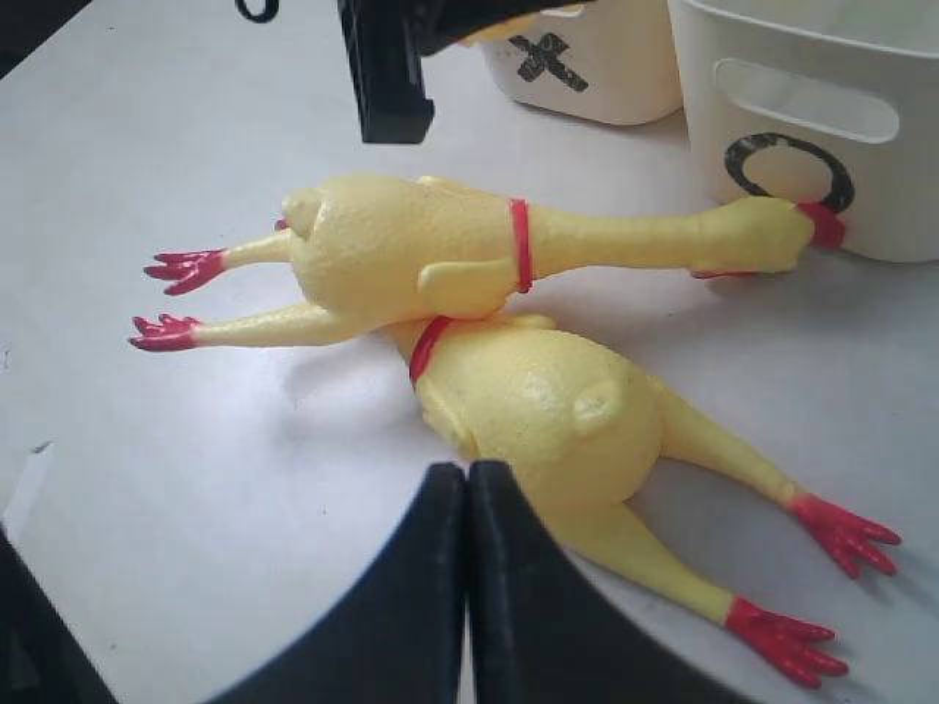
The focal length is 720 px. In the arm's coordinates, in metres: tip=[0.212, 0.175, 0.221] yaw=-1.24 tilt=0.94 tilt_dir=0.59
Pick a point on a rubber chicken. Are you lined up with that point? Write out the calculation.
Rubber chicken: pixel (520, 392)
Spot straight below the gripper: (633, 666)
Gap right in the picture ≈ -0.029 m
Gap up in the picture ≈ 0.102 m
Picture right, in the arm's axes = (cos(yaw), sin(yaw)) = (cos(-1.24), sin(-1.24)) = (0.325, -0.946)
Picture up, in the arm's axes = (-sin(yaw), cos(yaw)) = (0.946, 0.325)
Move = gap right × picture right + gap up × picture up = -0.029 × (0.325, -0.946) + 0.102 × (0.946, 0.325) = (0.087, 0.061) m
Goal = tip + move = (0.212, 0.175) + (0.087, 0.061) = (0.299, 0.236) m
Distance to move = √(0.087² + 0.061²) = 0.106 m
Lined up (within 0.02 m)? 0.106 ≥ 0.02, so no
